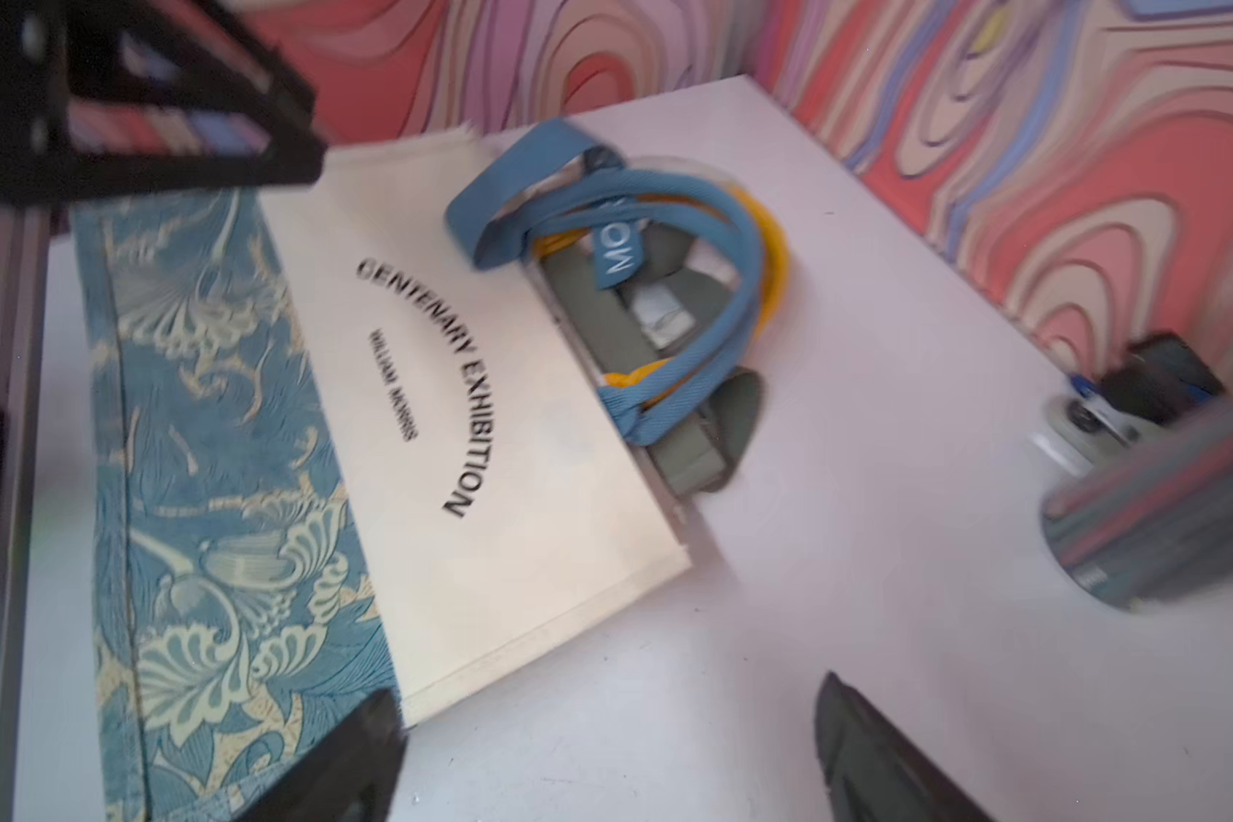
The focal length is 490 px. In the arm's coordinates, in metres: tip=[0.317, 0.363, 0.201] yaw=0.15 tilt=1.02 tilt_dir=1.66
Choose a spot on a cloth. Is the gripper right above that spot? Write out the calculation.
Cloth: pixel (240, 635)
Spot straight below the gripper: (585, 746)
Error right in the picture ≈ -0.155 m
Error up in the picture ≈ 0.037 m
Picture right, in the arm's axes = (cos(yaw), sin(yaw)) = (cos(0.15), sin(0.15)) = (0.989, 0.149)
Picture up, in the arm's axes = (-sin(yaw), cos(yaw)) = (-0.149, 0.989)
Move = error right * picture right + error up * picture up = -0.155 * (0.989, 0.149) + 0.037 * (-0.149, 0.989) = (-0.159, 0.013) m
New position = tip + move = (0.317, 0.363) + (-0.159, 0.013) = (0.158, 0.376) m
Length of the move = sqrt((-0.159)^2 + 0.013^2) = 0.160 m
Lined up (within 0.02 m)? 0.160 >= 0.02, so no
